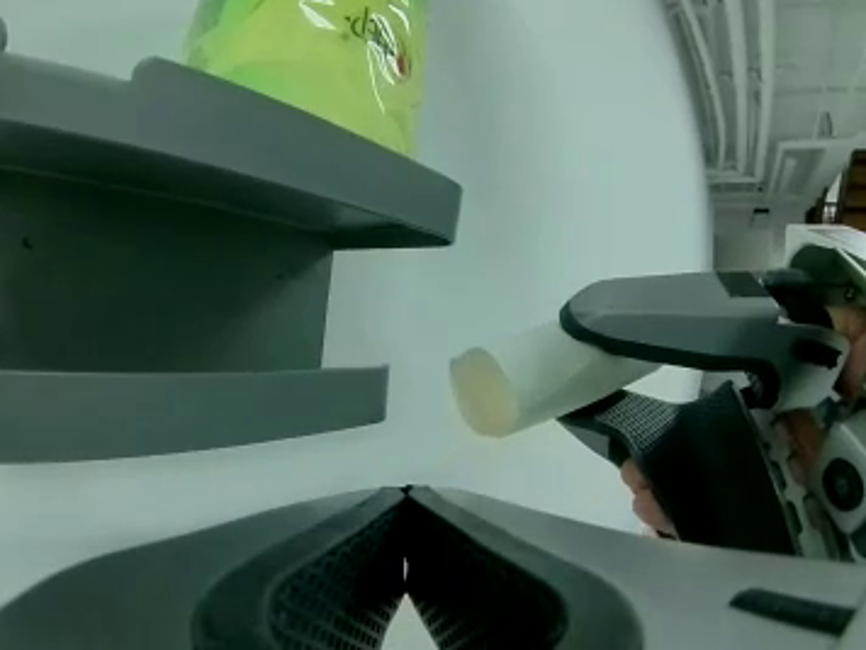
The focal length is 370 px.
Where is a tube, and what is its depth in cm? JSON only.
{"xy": [512, 385], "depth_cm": 12.0}
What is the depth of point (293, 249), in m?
0.180
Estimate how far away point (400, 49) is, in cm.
10.5
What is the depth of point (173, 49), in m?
0.128
